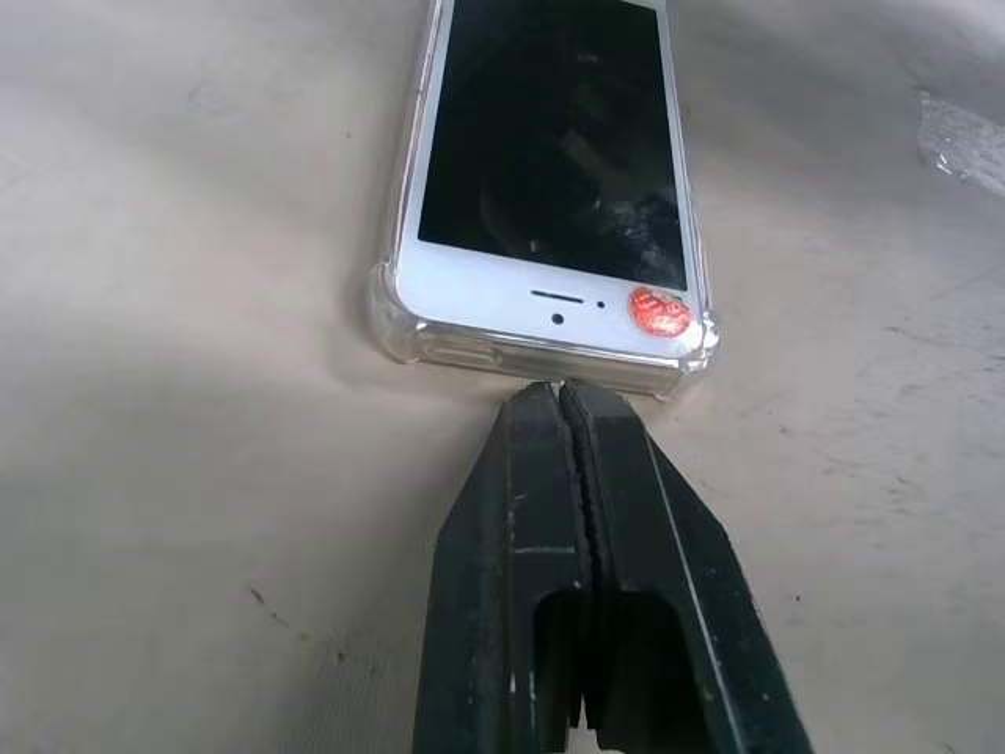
| orange sticker (x, y) | (660, 311) |
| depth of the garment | Not in this picture. |
